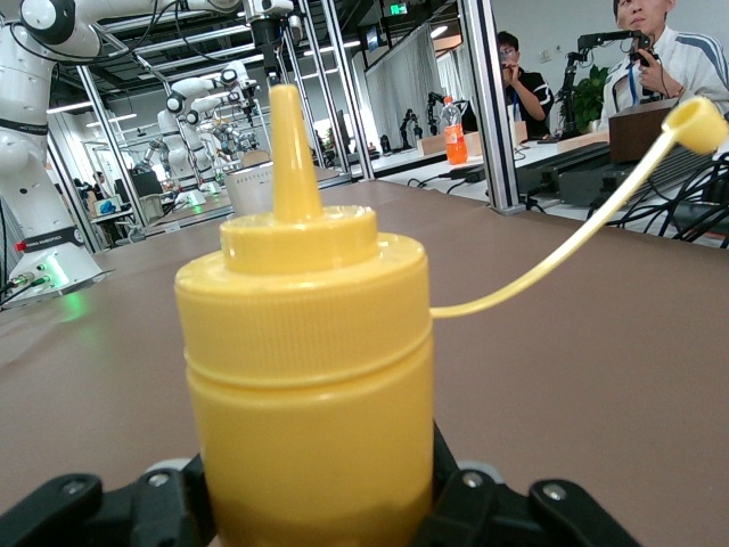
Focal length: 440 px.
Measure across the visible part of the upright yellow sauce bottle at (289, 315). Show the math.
True span ≈ 5.8 cm
Edge pixels: (179, 315), (431, 315)
Span in pixels = 431 - 179 = 252 px
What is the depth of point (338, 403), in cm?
9.4
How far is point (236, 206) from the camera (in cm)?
143.5
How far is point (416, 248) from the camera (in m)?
0.106
